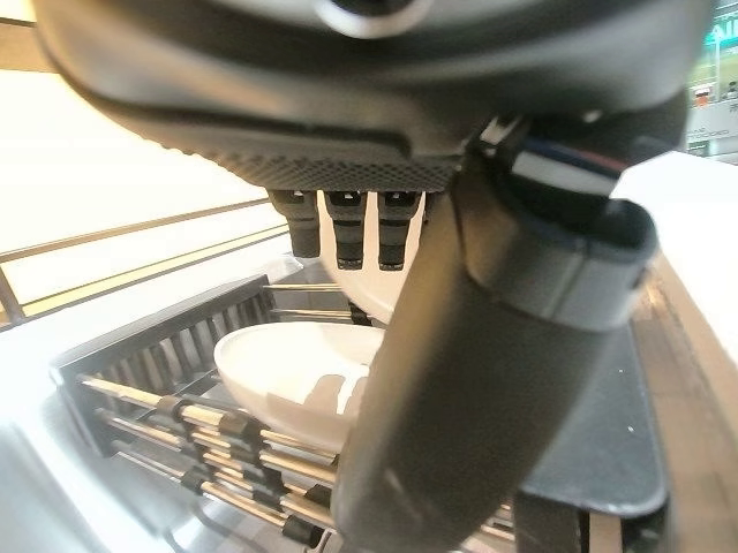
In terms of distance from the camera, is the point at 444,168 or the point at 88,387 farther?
the point at 88,387

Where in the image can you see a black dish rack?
(149, 368)

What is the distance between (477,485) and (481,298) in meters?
0.04

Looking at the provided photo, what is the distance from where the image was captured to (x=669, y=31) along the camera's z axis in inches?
1.58

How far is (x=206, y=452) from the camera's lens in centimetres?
20.7

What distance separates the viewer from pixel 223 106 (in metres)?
0.05

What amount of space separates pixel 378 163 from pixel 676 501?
0.09 m

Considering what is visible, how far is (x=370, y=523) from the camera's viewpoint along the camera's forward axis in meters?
0.08

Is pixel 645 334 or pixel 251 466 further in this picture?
pixel 251 466

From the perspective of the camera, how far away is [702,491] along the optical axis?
0.230 feet

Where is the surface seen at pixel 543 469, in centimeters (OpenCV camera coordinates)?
(3.7, 4.1, 8.1)

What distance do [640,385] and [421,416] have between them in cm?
7.4

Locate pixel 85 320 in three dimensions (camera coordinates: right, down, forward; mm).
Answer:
(-279, 25, 329)

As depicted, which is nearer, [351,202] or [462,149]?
[462,149]

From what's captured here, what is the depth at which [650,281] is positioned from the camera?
0.15 m

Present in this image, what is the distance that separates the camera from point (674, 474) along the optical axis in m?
0.08

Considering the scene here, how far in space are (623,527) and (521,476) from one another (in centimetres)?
3.0

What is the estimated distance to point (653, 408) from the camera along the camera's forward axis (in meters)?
0.09
